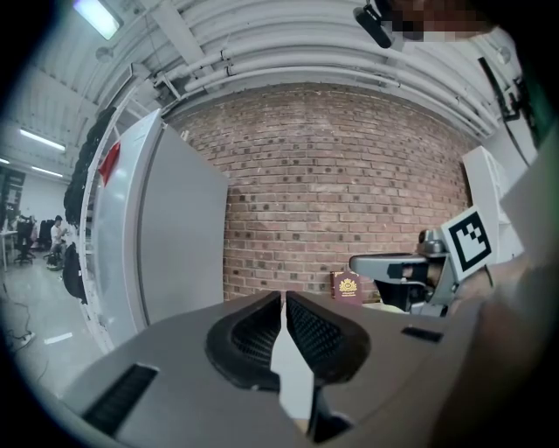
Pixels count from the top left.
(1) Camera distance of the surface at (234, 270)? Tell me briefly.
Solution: Approximately 79.3 cm.
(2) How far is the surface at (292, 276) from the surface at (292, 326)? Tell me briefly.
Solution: Around 69.1 cm.
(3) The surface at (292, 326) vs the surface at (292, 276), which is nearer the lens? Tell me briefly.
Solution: Closer: the surface at (292, 326)
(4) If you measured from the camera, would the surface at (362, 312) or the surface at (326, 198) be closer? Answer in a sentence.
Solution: The surface at (362, 312) sits closer.
